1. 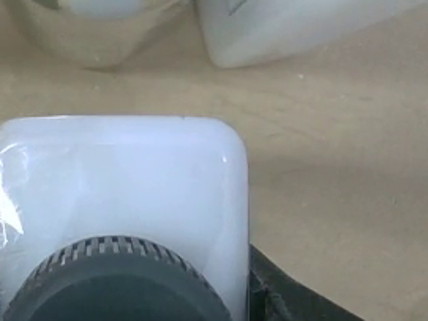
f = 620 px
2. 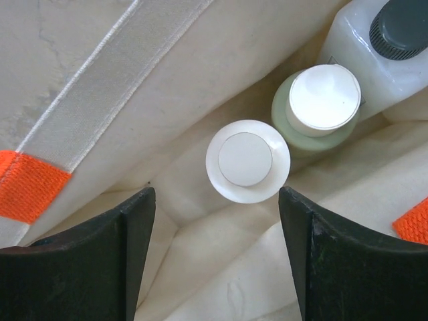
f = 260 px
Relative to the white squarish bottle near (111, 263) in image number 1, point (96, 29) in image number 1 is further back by 8.3 cm.
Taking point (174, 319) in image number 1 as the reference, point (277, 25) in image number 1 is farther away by 9.7 cm.
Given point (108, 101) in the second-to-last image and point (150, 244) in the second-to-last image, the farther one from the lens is point (108, 101) in the second-to-last image.
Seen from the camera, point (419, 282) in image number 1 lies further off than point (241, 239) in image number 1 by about 17.7 cm.
